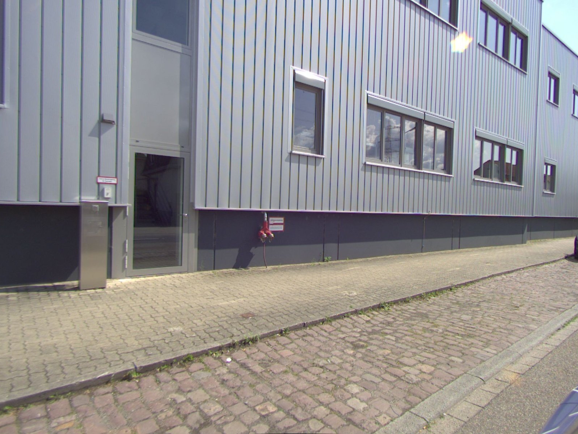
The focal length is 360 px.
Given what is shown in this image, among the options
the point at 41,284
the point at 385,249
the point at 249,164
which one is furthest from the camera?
the point at 385,249

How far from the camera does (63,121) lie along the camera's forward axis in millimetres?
5424

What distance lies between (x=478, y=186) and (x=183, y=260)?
11.2 metres

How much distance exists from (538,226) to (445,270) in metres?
14.4

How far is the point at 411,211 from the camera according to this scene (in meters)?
10.9

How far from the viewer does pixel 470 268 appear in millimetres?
8834

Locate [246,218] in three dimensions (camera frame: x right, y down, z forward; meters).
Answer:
(-0.90, 0.02, 7.75)

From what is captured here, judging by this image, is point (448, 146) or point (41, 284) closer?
point (41, 284)

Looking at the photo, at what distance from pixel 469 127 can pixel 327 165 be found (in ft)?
22.9

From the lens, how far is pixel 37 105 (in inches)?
206

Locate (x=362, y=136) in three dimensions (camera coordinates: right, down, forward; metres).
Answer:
(1.97, -2.06, 9.49)

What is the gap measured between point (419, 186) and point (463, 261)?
251 cm

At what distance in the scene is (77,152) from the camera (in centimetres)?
556

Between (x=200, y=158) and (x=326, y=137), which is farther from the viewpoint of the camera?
(x=326, y=137)

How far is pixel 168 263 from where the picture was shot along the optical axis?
27.4 ft

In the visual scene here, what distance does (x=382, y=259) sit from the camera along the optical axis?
9883 millimetres

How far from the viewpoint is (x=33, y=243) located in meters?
5.52

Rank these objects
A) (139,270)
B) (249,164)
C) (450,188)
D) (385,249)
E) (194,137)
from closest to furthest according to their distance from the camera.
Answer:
1. (139,270)
2. (194,137)
3. (249,164)
4. (385,249)
5. (450,188)

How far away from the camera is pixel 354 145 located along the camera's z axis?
30.6ft

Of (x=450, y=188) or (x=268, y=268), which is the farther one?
(x=450, y=188)

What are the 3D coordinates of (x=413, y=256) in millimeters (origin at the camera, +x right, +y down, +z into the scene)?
(3713, 1141, 10646)

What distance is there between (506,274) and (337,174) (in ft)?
15.5

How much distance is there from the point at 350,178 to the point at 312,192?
132cm
